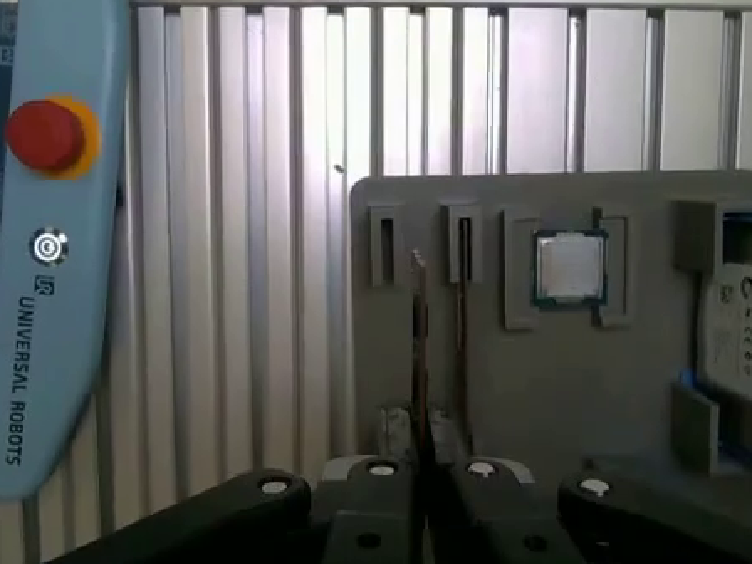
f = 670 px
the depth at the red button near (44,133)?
about 27.4 centimeters
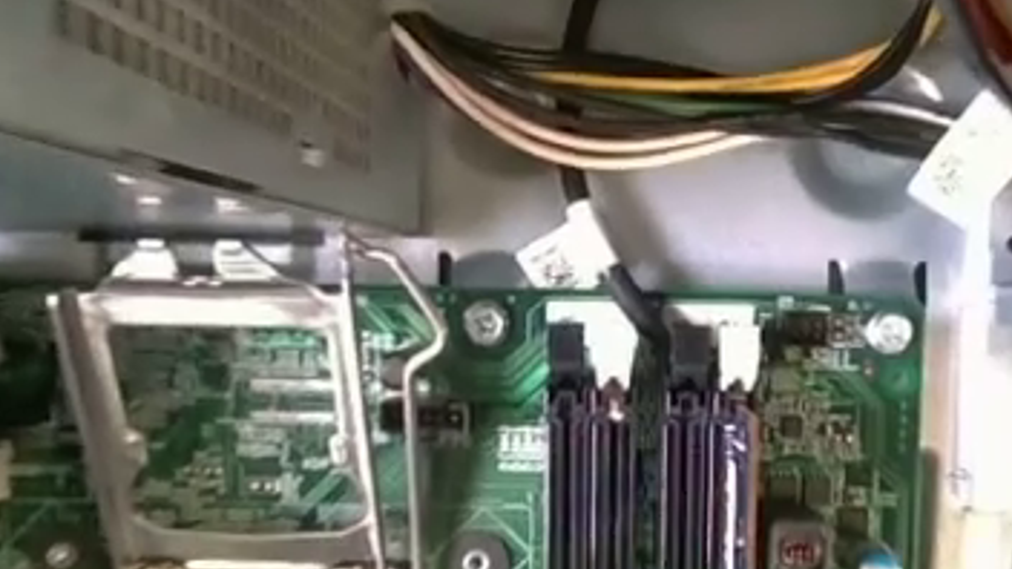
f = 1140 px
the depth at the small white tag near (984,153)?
about 17.7 centimeters
